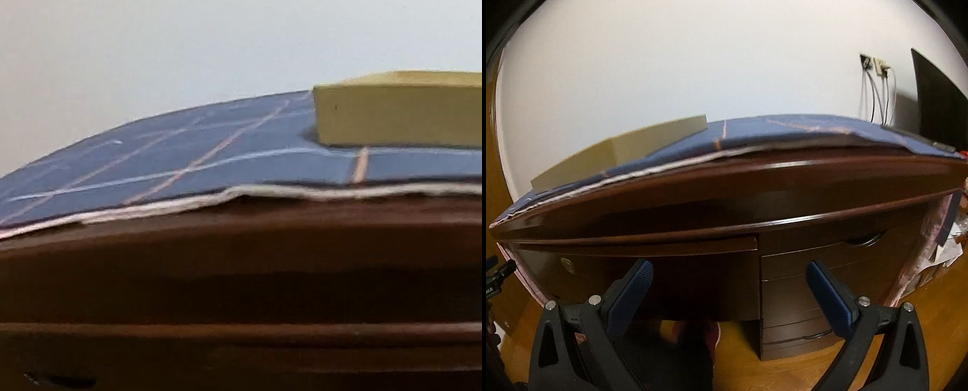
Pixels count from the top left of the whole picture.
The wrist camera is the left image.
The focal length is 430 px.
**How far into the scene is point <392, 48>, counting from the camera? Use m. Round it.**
around 0.55 metres

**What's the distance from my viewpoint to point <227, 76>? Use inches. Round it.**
around 24 inches

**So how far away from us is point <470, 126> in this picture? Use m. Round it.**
around 0.17 metres

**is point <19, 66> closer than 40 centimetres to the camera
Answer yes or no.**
no

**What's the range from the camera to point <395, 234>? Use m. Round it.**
around 0.13 metres

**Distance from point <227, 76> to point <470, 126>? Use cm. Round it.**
around 49 centimetres

